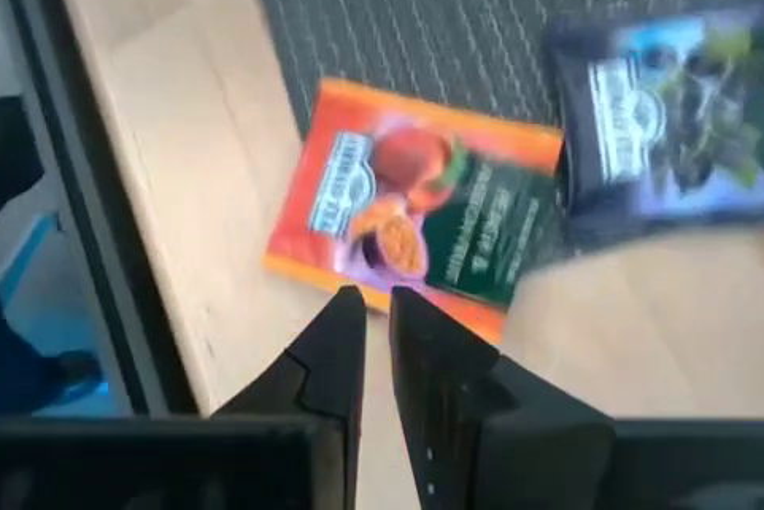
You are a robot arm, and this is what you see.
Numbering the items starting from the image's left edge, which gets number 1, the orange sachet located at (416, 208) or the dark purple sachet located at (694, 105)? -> the orange sachet
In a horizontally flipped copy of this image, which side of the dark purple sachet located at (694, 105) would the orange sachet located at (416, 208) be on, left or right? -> right
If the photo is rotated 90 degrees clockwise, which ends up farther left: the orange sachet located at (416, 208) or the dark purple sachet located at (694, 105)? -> the orange sachet
